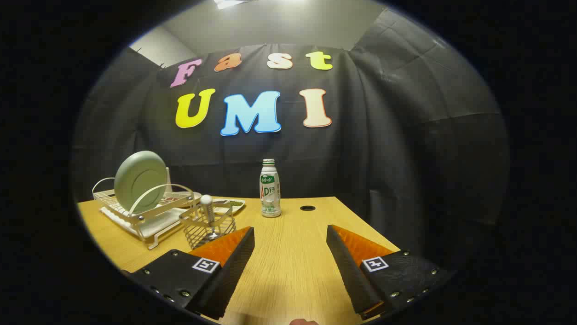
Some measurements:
Operator: Please identify which of the spot at (x=216, y=107) and the spot at (x=246, y=216) is nearest the camera.
Robot: The spot at (x=246, y=216)
Operator: Tell me the distance between the spot at (x=412, y=151) and the spot at (x=287, y=62).
Robot: About 96.2 centimeters
Operator: how far apart the spot at (x=246, y=216) and the spot at (x=242, y=142)
Robot: About 48.6 centimeters
Operator: Which lies at a shorter distance from the camera: the spot at (x=242, y=142) or the spot at (x=412, y=151)?
Robot: The spot at (x=412, y=151)
Operator: How far is the spot at (x=343, y=145) from me, looking through this camera?
Robot: About 78.6 centimeters
Operator: camera to the spot at (x=329, y=115) distance pls
Robot: About 79.7 centimeters
Operator: Tell me the distance between the camera and the spot at (x=287, y=62).
Robot: About 81.6 centimeters
